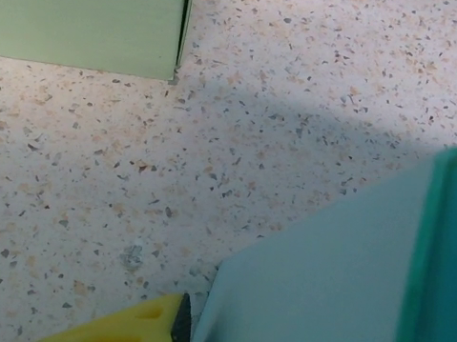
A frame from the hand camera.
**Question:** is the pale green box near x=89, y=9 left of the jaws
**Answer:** yes

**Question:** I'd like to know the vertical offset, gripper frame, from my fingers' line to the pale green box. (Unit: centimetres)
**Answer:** up 6.7cm

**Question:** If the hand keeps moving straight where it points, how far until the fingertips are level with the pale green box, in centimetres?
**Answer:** ~6.3cm

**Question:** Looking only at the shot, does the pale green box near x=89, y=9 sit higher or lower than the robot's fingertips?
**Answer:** higher

